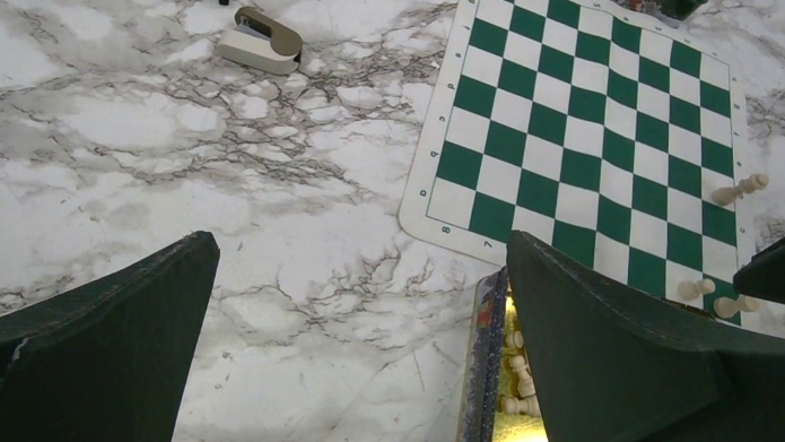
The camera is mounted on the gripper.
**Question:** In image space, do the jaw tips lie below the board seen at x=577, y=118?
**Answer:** Yes.

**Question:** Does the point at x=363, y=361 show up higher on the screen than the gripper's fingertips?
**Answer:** No.

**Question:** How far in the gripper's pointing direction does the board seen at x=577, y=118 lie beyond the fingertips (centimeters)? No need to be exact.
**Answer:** 26 cm more.

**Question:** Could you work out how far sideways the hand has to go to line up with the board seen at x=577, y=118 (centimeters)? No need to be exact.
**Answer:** Probably 20 cm right.

